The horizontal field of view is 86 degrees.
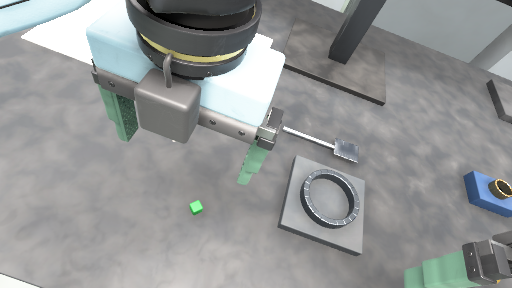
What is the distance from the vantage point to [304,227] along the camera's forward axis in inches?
17.15

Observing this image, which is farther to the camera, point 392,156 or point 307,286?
point 392,156

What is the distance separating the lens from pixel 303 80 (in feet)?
2.189

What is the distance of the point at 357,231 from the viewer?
0.454 m

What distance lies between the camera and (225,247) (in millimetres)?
410

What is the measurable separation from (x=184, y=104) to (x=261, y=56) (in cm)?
6.0

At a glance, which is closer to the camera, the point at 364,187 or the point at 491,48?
the point at 364,187

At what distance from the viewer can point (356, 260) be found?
0.447m

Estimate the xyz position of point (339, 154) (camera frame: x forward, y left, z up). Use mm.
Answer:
(544, -166, -21)

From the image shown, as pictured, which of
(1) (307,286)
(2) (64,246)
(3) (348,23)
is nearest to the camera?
(2) (64,246)

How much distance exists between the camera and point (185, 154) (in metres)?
0.479

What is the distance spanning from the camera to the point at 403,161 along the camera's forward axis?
0.597 meters

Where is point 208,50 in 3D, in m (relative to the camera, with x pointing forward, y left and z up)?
(0.132, 0.023, 0.045)

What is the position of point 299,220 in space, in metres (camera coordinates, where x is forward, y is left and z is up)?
(0.440, -0.070, -0.123)

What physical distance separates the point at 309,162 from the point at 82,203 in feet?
1.218

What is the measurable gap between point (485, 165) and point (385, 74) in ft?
1.074

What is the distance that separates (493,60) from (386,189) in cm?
219.6

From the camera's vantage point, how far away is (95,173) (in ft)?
1.392

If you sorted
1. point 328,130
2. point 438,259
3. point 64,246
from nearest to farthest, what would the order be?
point 438,259 < point 64,246 < point 328,130

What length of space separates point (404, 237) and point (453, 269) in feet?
1.046

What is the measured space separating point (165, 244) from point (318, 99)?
0.447m

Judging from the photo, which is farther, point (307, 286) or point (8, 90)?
point (8, 90)

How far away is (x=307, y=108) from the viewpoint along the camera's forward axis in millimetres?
616
